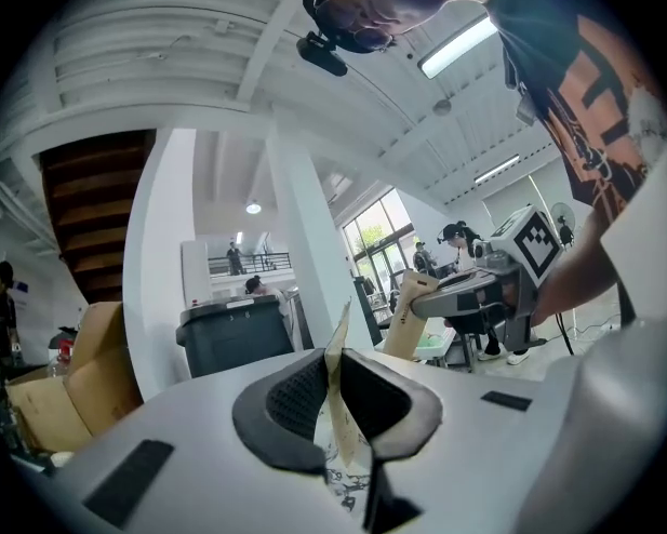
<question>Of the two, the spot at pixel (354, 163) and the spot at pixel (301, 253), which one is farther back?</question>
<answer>spot at pixel (354, 163)</answer>
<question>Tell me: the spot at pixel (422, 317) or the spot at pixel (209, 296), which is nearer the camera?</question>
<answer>spot at pixel (422, 317)</answer>
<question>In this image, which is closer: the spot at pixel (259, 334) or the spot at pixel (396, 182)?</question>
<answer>spot at pixel (259, 334)</answer>
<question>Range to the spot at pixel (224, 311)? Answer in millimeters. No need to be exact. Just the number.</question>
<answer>650</answer>
